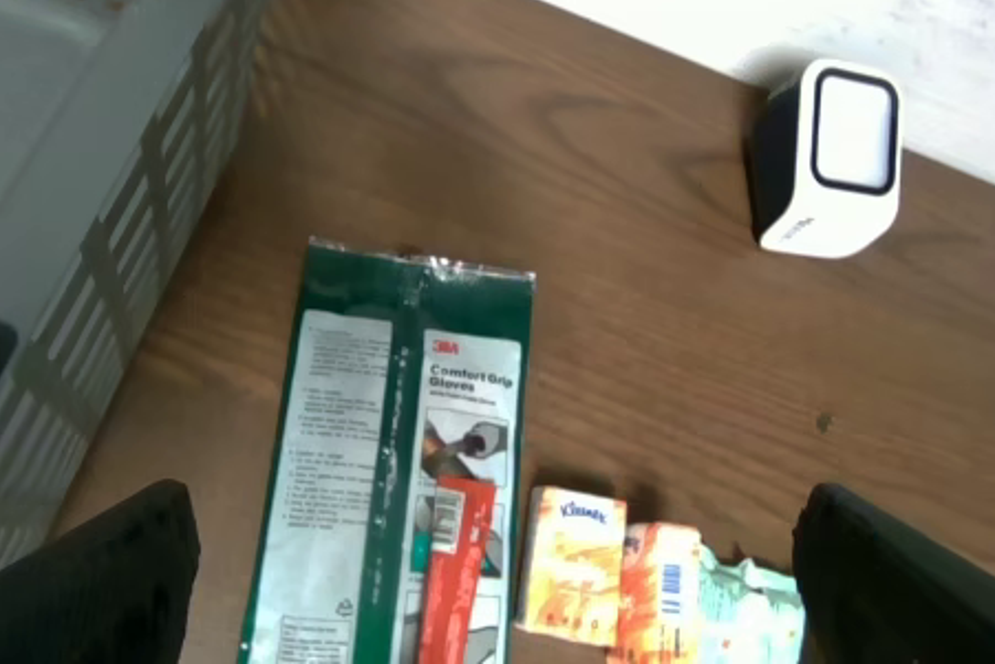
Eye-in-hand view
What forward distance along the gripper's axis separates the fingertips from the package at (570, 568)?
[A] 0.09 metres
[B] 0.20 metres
[B] 0.20 metres
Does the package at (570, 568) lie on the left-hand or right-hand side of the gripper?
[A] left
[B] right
[B] right
